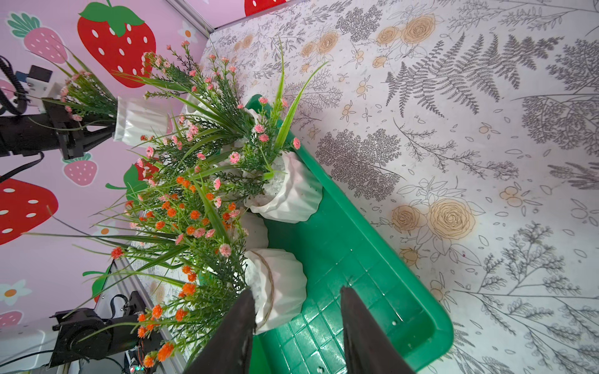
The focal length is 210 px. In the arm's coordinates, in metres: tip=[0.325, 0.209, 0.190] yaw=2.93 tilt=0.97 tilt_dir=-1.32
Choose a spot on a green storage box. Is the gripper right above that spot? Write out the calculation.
Green storage box: pixel (344, 253)
Spot straight below the gripper: (383, 284)
Gap right in the image ≈ -0.044 m
Gap up in the image ≈ 0.032 m
Image right, in the arm's axes = (cos(yaw), sin(yaw)) = (cos(2.93), sin(2.93)) = (-0.978, 0.210)
Image up, in the arm's axes = (-sin(yaw), cos(yaw)) = (-0.210, -0.978)
Move = gap right · image right + gap up · image up = -0.044 · (-0.978, 0.210) + 0.032 · (-0.210, -0.978) = (0.036, -0.041) m
Goal = tip + move = (0.325, 0.209) + (0.036, -0.041) = (0.361, 0.168) m
Distance to move = √(0.036² + (-0.041)²) = 0.055 m
Lined up (within 0.02 m)? 0.055 ≥ 0.02, so no
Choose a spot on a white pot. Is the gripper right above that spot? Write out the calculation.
White pot: pixel (275, 278)
Spot straight below the gripper: (383, 284)
Gap right in the image ≈ -0.104 m
Gap up in the image ≈ 0.004 m
Image right, in the arm's axes = (cos(yaw), sin(yaw)) = (cos(2.93), sin(2.93)) = (-0.978, 0.210)
Image up, in the arm's axes = (-sin(yaw), cos(yaw)) = (-0.210, -0.978)
Move = gap right · image right + gap up · image up = -0.104 · (-0.978, 0.210) + 0.004 · (-0.210, -0.978) = (0.101, -0.026) m
Goal = tip + move = (0.325, 0.209) + (0.101, -0.026) = (0.426, 0.183) m
Distance to move = √(0.101² + (-0.026)²) = 0.104 m
Lined up (within 0.02 m)? 0.104 ≥ 0.02, so no
